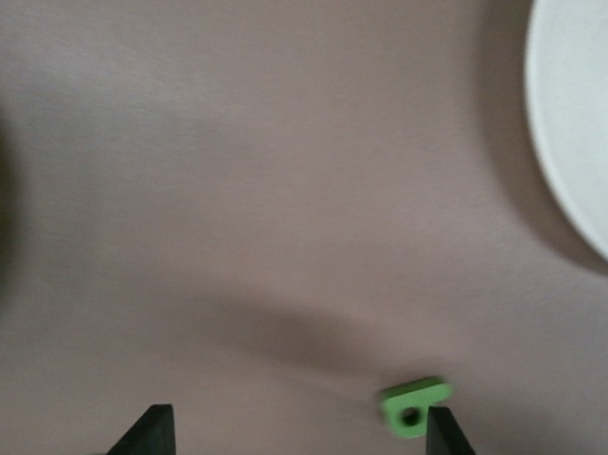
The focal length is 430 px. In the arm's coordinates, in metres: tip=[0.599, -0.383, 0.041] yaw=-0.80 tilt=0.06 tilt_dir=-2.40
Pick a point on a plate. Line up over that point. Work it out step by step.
Plate: at (600, 56)
Going straight down, the gripper lands at: (306, 381)
Gap right in the picture ≈ 0.129 m
Gap up in the picture ≈ 0.144 m
Picture right, in the arm's axes = (cos(yaw), sin(yaw)) = (cos(-0.80), sin(-0.80)) = (0.697, -0.717)
Picture up, in the arm's axes = (-sin(yaw), cos(yaw)) = (0.717, 0.697)
Move = gap right × picture right + gap up × picture up = 0.129 × (0.697, -0.717) + 0.144 × (0.717, 0.697) = (0.193, 0.008) m
New position = tip + move = (0.599, -0.383) + (0.193, 0.008) = (0.792, -0.375) m
Distance to move = √(0.193² + 0.008²) = 0.193 m
Already lined up (within 0.02 m)? 0.193 ≥ 0.02, so no
